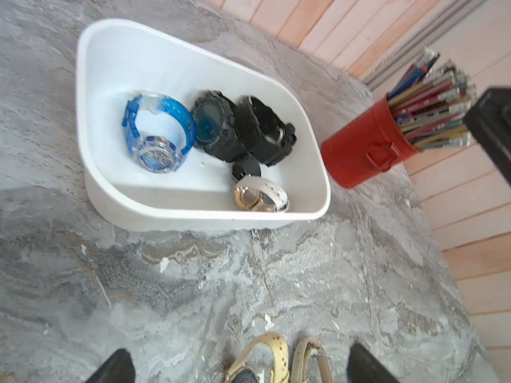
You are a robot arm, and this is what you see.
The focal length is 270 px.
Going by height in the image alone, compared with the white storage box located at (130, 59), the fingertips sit lower.
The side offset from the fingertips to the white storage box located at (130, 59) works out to 4 inches left.
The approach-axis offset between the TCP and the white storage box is 8 inches.
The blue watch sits 9 inches from the camera.
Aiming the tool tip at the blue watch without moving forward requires 3 inches left and 1 inch up.
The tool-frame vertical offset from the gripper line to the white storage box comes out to 3 inches up.
